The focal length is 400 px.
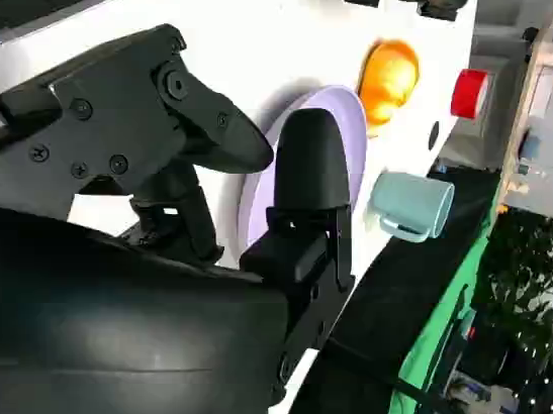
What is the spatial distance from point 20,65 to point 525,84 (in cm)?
189.0

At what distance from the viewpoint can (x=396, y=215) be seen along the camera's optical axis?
1.745 ft

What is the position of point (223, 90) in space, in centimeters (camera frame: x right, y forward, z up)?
(-3.4, 25.8, 7.6)

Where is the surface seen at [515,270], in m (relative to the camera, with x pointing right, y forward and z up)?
(2.266, 3.644, -0.603)

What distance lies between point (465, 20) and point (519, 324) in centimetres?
411.1

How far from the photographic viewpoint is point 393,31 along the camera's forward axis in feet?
1.449

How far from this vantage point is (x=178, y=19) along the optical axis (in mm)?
215

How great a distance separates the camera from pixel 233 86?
264mm

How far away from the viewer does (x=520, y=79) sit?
1714 millimetres

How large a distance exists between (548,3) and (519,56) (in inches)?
8.33

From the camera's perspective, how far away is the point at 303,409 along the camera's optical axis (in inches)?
31.71

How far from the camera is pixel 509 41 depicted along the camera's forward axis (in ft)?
5.417

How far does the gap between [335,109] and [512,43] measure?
1713mm

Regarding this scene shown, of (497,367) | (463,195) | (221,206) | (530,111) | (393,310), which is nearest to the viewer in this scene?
(221,206)

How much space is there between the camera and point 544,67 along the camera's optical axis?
1707mm

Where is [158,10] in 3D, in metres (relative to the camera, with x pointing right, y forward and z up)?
(-0.060, 0.204, 0.100)

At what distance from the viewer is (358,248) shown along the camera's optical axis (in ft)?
1.851

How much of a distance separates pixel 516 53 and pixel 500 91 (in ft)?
0.595

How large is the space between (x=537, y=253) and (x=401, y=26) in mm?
3991

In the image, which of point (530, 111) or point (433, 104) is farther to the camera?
point (530, 111)

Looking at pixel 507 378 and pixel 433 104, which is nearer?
pixel 433 104

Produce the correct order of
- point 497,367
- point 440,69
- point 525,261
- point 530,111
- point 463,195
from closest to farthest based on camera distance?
point 440,69
point 463,195
point 530,111
point 497,367
point 525,261
